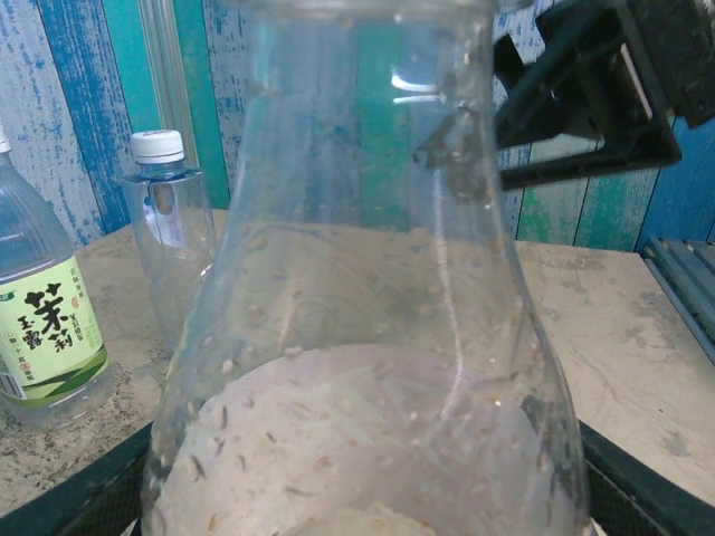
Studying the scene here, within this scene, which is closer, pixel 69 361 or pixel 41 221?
pixel 41 221

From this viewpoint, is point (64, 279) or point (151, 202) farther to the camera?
point (151, 202)

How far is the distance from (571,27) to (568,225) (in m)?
0.525

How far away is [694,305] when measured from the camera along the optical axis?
0.447 metres

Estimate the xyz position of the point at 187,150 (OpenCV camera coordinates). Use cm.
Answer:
(-29.0, -19.9, 73.0)

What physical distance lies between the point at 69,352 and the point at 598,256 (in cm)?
56.5

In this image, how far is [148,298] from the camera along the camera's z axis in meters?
0.457

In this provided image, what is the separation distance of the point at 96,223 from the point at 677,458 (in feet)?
2.276

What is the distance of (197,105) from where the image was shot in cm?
71.1

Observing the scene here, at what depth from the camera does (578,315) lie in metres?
0.428

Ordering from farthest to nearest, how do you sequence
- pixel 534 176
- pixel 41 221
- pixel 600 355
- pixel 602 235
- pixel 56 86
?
pixel 602 235, pixel 56 86, pixel 600 355, pixel 41 221, pixel 534 176

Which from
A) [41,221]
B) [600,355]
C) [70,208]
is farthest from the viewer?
[70,208]

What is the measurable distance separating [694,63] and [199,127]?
0.713m

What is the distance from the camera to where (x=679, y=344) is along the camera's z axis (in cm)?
38.5

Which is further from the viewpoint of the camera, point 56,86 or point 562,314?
point 56,86

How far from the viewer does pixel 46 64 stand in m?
0.521

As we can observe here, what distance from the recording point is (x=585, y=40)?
0.484 ft

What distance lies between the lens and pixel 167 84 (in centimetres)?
68.4

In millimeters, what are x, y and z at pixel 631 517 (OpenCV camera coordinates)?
(42, 38, 66)

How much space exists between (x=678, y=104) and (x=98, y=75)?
673 mm

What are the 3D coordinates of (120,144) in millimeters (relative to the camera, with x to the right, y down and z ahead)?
(-352, -182, 635)

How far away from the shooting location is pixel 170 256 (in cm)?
31.7

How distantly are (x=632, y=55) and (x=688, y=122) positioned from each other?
3.5 centimetres
